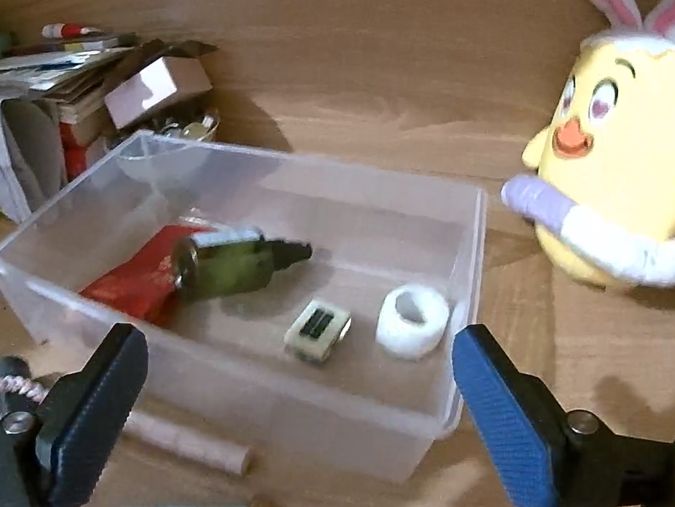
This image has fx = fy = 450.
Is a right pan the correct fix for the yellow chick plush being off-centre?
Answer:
yes
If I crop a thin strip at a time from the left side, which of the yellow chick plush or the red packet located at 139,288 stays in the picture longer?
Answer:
the yellow chick plush
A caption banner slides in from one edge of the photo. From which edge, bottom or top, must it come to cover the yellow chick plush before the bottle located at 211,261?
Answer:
top
